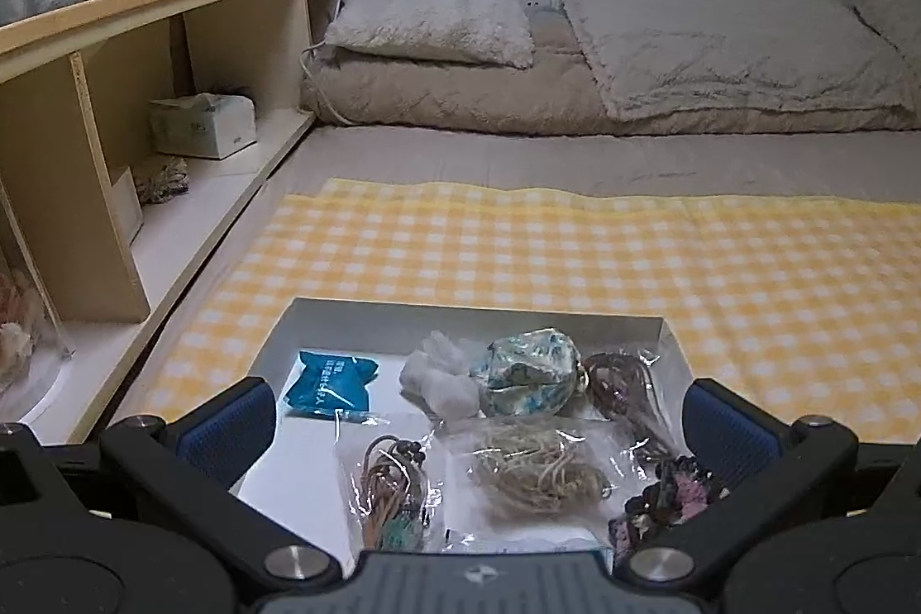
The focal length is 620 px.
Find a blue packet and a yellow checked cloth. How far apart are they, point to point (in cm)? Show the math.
Blue packet: at (331, 384), depth: about 45.0 cm
Yellow checked cloth: at (813, 306), depth: about 58.2 cm
Gap in the image plane: about 46.5 cm
Depth gap = 58.2 - 45.0 = 13.2 cm
Total distance = sqrt(gap in the image plane^2 + depth gap^2) = sqrt(46.5^2 + 13.2^2) = 48.3 cm
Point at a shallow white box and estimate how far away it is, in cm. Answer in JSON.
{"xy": [289, 484], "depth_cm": 37.5}
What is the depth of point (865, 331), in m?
0.531
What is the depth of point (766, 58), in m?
1.075
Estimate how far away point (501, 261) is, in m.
0.681
